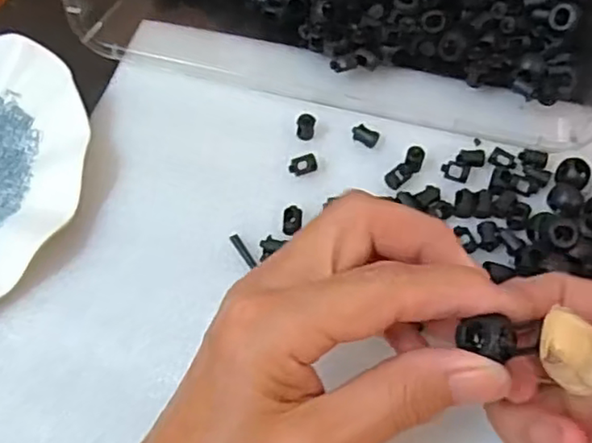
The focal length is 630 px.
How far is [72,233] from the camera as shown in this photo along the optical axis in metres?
0.31

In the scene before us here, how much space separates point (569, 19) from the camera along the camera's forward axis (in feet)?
1.11

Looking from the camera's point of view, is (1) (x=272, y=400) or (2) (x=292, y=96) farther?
(2) (x=292, y=96)

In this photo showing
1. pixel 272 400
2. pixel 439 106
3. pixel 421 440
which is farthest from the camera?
pixel 439 106

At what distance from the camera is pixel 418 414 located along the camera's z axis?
0.19 m

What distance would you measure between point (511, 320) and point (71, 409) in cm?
19.2

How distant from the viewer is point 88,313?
11.57 inches

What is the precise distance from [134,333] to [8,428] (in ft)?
0.21

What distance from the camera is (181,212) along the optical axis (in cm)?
32.5

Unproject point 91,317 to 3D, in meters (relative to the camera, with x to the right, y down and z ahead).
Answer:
(-0.095, 0.045, 0.294)

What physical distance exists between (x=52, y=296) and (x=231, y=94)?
0.15 metres

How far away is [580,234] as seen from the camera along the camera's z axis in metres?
0.31

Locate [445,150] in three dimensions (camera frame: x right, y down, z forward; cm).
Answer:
(8.2, -3.9, 34.5)

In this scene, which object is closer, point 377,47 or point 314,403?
point 314,403

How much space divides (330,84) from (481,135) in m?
0.09

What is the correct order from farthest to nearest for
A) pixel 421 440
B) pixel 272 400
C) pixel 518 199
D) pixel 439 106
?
pixel 439 106
pixel 518 199
pixel 421 440
pixel 272 400

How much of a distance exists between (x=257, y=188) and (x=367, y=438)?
17.6 centimetres

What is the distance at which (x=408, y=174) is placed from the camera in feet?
1.09

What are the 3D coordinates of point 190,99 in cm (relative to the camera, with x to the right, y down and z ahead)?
(-6.1, -7.0, 36.3)

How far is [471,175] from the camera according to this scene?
0.34 meters

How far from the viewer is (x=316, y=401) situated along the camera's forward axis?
18.8cm

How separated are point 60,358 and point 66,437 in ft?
0.12
